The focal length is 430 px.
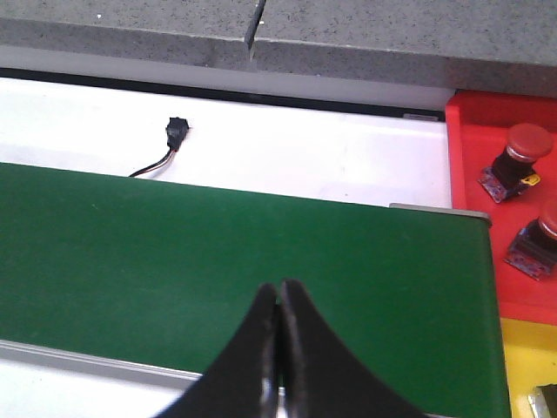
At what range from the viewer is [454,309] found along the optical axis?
302 millimetres

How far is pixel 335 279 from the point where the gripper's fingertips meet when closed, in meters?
0.206

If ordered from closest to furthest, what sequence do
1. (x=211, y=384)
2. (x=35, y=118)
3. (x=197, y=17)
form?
(x=211, y=384) → (x=197, y=17) → (x=35, y=118)

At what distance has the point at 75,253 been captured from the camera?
1.102ft

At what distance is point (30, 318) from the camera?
30.8cm

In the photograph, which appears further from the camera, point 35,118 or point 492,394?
point 35,118

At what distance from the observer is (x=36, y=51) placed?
1.710 ft

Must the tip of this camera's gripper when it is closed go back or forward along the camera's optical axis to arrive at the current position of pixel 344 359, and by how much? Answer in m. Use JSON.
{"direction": "back", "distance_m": 0.041}

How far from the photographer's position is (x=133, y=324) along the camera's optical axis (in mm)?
303

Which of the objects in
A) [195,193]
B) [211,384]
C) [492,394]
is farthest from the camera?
[195,193]

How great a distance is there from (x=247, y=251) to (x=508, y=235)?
0.834 ft

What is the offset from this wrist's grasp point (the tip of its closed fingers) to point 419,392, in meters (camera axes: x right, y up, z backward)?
(0.088, -0.090, -0.156)

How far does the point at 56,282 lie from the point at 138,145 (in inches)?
8.11

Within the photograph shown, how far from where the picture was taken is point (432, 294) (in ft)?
1.011

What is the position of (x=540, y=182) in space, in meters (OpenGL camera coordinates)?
(0.272, 0.017, -0.444)

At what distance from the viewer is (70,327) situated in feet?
0.995

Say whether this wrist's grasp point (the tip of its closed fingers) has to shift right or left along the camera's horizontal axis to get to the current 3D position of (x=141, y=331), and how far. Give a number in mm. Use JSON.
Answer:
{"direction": "left", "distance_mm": 97}

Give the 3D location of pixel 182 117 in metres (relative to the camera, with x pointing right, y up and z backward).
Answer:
(-0.112, 0.097, -0.513)

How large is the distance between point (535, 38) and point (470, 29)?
6.2cm

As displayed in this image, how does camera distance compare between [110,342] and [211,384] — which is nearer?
[211,384]

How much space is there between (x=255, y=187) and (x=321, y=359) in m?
0.378

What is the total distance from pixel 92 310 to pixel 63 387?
0.086m

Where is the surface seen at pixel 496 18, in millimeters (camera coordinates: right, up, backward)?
(228, 186, -447)

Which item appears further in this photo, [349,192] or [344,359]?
[349,192]

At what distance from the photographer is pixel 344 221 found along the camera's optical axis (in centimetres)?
34.3

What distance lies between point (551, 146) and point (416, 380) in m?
0.238

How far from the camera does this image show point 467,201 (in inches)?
16.93
